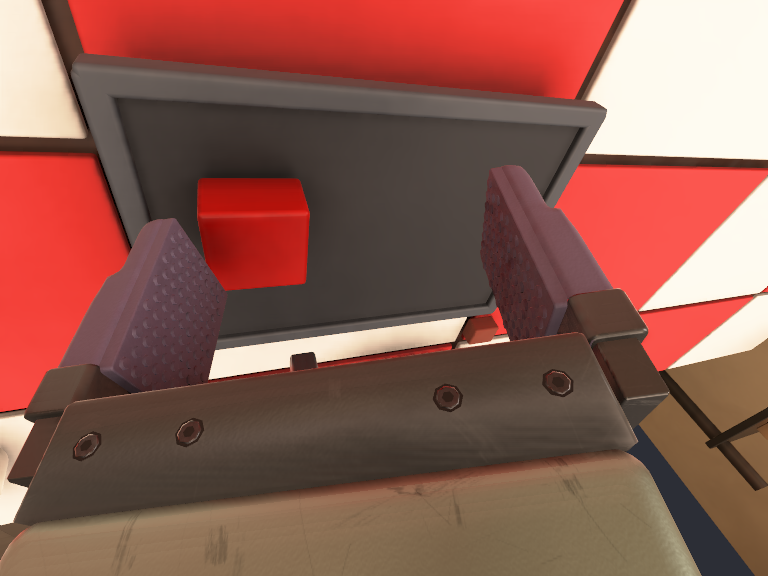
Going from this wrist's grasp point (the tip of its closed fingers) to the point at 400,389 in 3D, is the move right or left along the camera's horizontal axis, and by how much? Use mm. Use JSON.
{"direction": "right", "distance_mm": 17}

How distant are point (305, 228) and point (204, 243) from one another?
38 mm

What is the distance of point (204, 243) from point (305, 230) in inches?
1.48

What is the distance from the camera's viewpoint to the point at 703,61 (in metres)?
0.234

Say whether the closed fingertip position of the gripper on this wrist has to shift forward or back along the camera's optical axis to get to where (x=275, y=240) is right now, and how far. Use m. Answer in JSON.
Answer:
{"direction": "forward", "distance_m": 0.023}

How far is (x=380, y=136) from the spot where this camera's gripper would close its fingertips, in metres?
0.063

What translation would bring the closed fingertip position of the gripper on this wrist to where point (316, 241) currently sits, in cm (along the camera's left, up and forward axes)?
(2.1, 0.7, 6.9)

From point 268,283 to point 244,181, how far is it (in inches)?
1.70

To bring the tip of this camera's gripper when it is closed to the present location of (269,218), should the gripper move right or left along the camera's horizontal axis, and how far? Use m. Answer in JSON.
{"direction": "left", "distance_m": 0.029}

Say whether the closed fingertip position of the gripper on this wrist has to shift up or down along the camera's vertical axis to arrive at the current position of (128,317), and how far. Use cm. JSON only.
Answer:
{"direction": "down", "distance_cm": 2.4}

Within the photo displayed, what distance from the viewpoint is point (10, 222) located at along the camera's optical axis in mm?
180

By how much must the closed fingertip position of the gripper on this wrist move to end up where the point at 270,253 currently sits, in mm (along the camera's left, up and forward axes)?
(32, -3, 27)

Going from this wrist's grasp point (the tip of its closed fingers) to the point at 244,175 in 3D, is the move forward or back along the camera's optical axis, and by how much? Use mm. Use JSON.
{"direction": "forward", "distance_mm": 32}

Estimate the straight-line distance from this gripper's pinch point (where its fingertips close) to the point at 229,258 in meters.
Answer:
0.052

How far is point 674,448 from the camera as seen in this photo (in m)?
2.956

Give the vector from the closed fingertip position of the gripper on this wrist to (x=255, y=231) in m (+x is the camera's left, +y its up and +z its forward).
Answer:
(0.035, 0.005, 0.017)

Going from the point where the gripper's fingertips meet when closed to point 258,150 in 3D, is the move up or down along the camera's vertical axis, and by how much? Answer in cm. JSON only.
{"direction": "up", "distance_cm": 3.9}

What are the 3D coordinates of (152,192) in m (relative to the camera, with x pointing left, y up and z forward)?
(0.093, 0.039, 0.155)

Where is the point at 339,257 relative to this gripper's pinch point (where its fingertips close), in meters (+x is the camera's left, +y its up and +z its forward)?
(0.010, 0.000, 0.082)

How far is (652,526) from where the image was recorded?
0.048 meters
